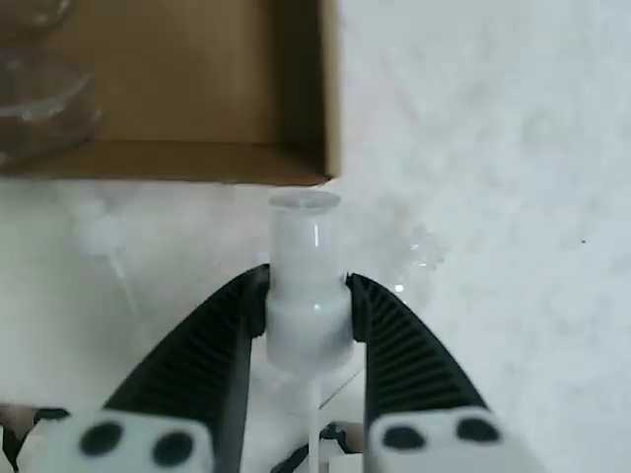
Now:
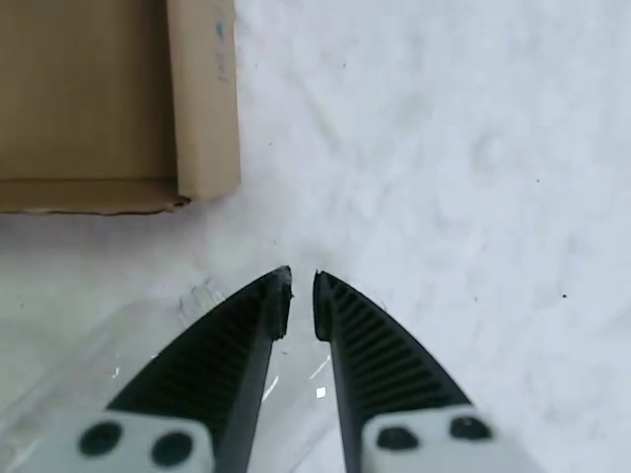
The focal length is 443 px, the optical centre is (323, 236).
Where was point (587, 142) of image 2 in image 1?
[613, 122]
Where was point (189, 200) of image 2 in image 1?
[332, 177]
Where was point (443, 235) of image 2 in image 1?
[492, 190]
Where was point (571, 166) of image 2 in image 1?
[598, 140]
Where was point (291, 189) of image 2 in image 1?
[377, 153]
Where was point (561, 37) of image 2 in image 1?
[604, 38]
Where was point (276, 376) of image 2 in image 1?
hidden
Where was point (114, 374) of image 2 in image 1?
hidden
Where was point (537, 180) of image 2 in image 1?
[570, 151]
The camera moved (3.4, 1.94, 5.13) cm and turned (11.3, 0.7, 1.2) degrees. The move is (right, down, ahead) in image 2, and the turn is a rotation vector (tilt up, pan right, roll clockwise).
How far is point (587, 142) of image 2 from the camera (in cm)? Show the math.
Match in image 1: (613, 122)
Lens distortion: small
Without the rotation = (613, 122) rotated by (-11.3, -0.7, -1.2) degrees = (595, 207)
Parallax in y = 207 - 142 = 65 px
Pixels from centre = 207 - 236 = -29 px
Depth = (focal length * move down - pixels from centre * move ahead) / parallax = (443 * 1.94 - (-29) * 5.13) / 65 = (859.42 - (-148.77)) / 65 = 1008.19 / 65 = 15.5 cm
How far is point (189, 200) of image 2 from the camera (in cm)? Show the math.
Match in image 1: (332, 177)
Lens distortion: small
Without the rotation = (332, 177) rotated by (-11.3, -0.7, -1.2) degrees = (326, 265)
Parallax in x = 326 - 189 = 137 px
Pixels from centre = 326 - 323 = 3 px
Depth = (focal length * move right - pixels from centre * move ahead) / parallax = (443 * 3.4 - 3 * 5.13) / 137 = (1506.2 - 15.39) / 137 = 1490.81 / 137 = 10.9 cm
